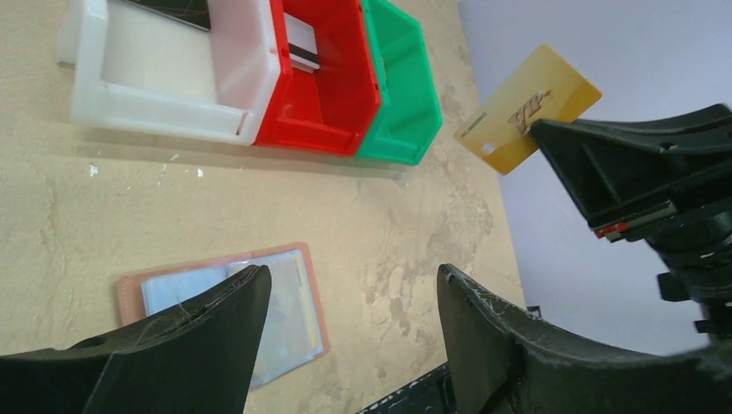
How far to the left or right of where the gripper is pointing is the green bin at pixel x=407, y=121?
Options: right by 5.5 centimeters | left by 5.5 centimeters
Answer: right by 5.5 centimeters
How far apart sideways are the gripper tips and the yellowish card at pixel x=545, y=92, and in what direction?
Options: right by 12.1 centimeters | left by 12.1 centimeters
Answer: right by 12.1 centimeters
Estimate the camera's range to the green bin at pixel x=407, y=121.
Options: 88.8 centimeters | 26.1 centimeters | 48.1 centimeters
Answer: 48.1 centimeters
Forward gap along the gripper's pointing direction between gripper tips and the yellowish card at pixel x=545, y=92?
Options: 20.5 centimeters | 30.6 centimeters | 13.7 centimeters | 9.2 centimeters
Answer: 13.7 centimeters
